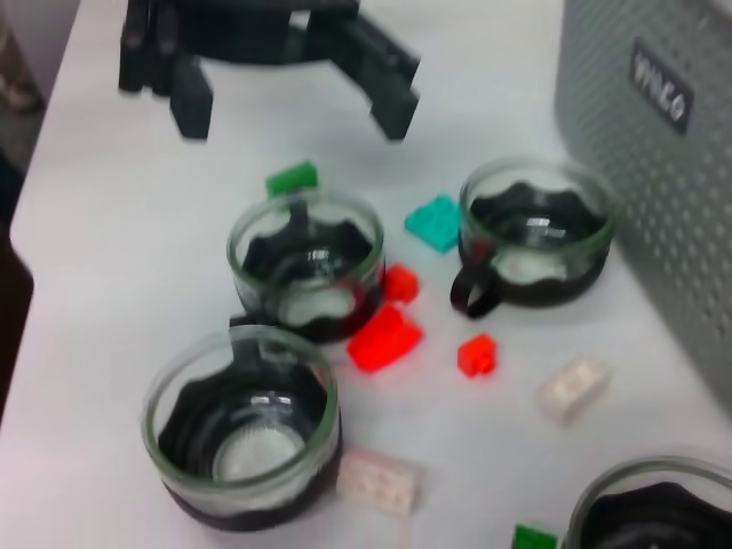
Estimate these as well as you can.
[request] Out of the surface at x=605, y=301 and the surface at x=654, y=429, which is closer in?
[a] the surface at x=605, y=301
[b] the surface at x=654, y=429
[reply] b
[request] Distance of the surface at x=351, y=33 from the lens?
[a] 79.5 centimeters
[b] 126.2 centimeters
[c] 31.5 centimeters
[d] 50.1 centimeters
[reply] c
[request] what is distance between the surface at x=350, y=276 and the surface at x=351, y=33
[a] 11.0 centimeters
[b] 5.4 centimeters
[c] 22.5 centimeters
[d] 45.9 centimeters
[reply] a
[request] Let me know the depth of the surface at x=416, y=495.
[a] 14.3 centimeters
[b] 40.9 centimeters
[c] 28.8 centimeters
[d] 20.3 centimeters
[reply] c
[request] Checking: how far is the surface at x=284, y=388 from my camera right now?
[a] 5.7 centimeters
[b] 9.9 centimeters
[c] 30.7 centimeters
[d] 17.5 centimeters
[reply] c
[request] Say the depth of the surface at x=350, y=276.
[a] 67.5 centimeters
[b] 31.8 centimeters
[c] 7.0 centimeters
[d] 14.9 centimeters
[reply] b
[request] Could you tell me how far apart the surface at x=284, y=388 and the surface at x=231, y=371 really are?
[reply] 2.4 centimeters
